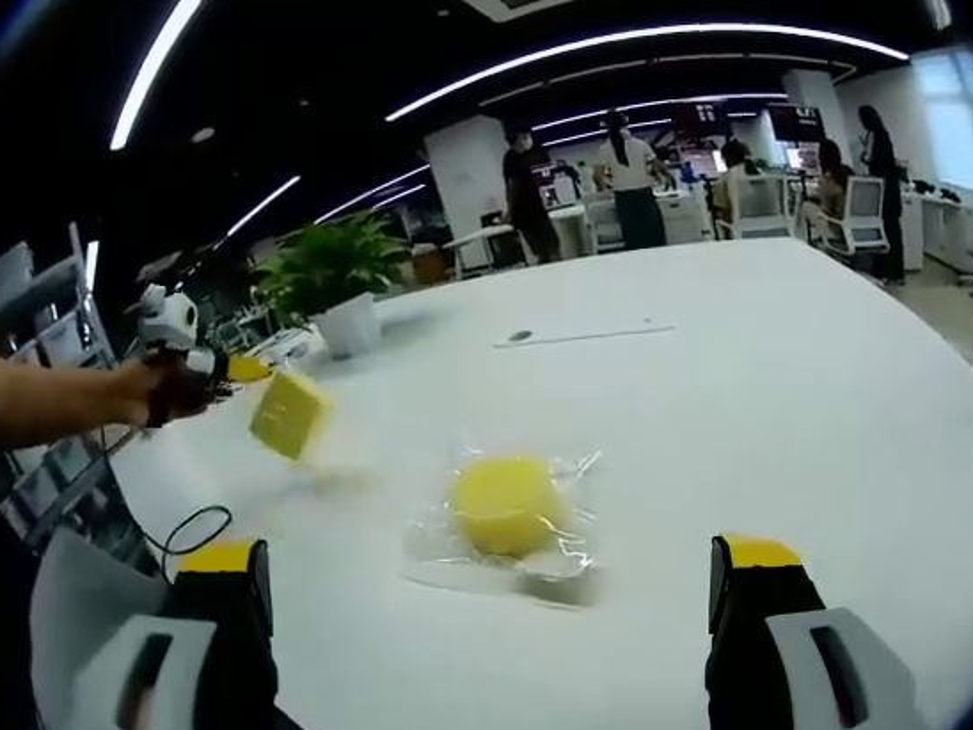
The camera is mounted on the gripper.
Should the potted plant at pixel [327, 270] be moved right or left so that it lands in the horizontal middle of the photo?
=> Right
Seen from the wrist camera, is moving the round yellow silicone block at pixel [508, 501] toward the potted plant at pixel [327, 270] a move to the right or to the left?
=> Left
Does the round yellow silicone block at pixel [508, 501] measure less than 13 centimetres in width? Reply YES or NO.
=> YES
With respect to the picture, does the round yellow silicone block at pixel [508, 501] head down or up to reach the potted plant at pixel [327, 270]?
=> Up
